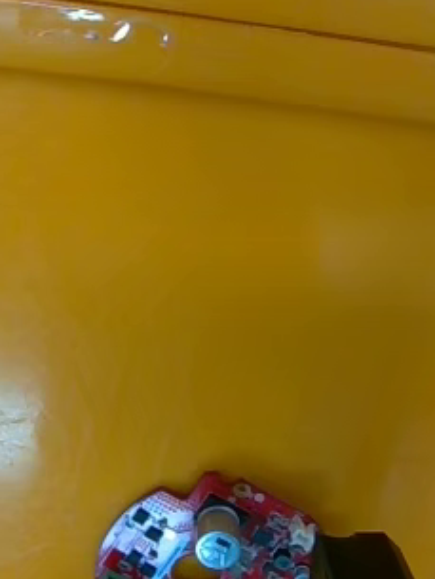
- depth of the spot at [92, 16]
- That's 147 mm.
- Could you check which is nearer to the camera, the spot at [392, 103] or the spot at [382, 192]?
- The nearer one is the spot at [392, 103].
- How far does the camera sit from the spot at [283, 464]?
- Approximately 288 mm.
